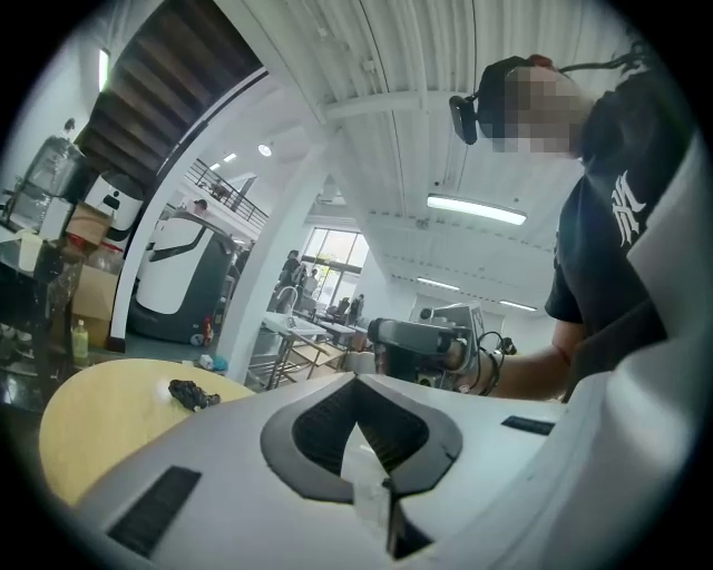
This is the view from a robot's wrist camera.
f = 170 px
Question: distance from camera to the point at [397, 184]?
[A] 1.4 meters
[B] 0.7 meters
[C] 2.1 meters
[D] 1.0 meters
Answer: C

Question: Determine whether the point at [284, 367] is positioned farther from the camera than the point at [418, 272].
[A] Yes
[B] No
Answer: B

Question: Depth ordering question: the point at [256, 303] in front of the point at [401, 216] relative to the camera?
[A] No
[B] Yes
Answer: B

